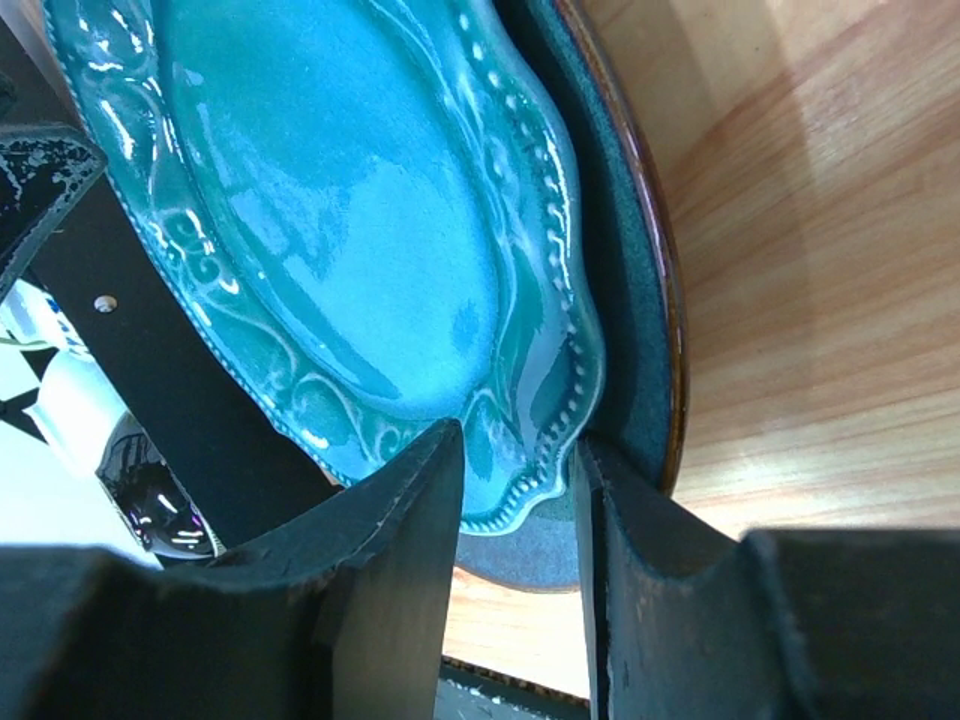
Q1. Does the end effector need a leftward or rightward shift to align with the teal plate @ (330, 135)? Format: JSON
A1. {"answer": "left"}

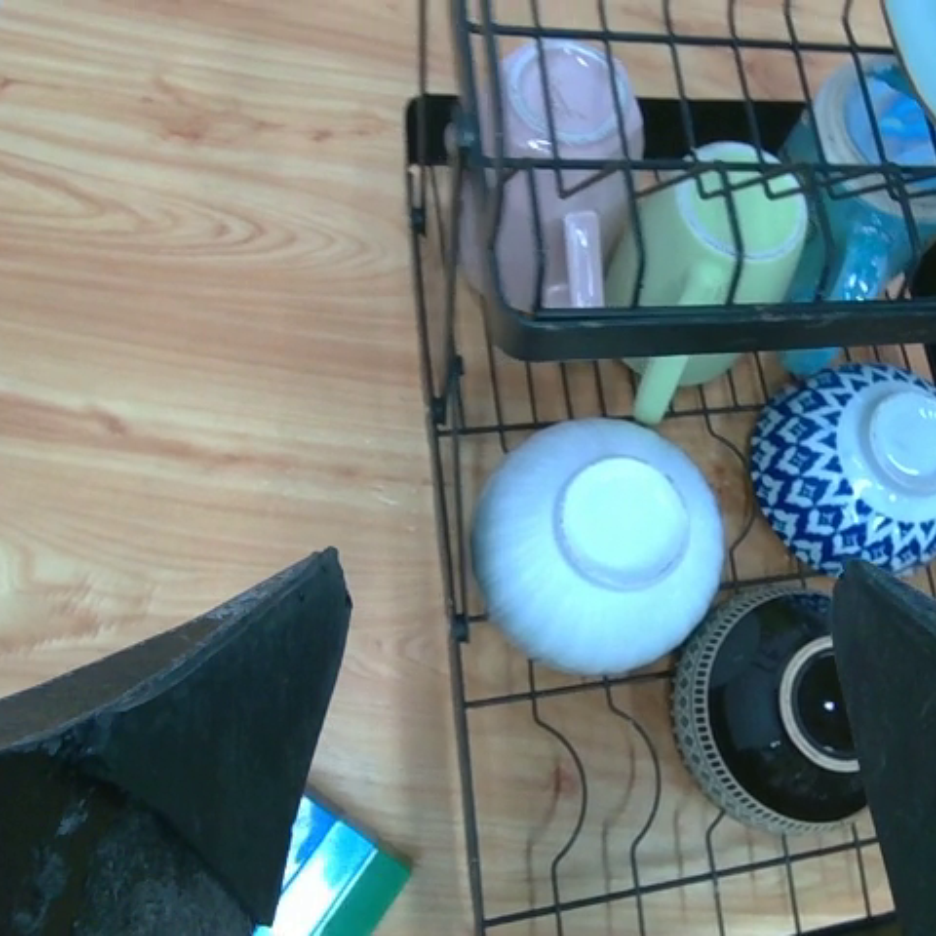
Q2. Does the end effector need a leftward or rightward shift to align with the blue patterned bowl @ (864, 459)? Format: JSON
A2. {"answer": "right"}

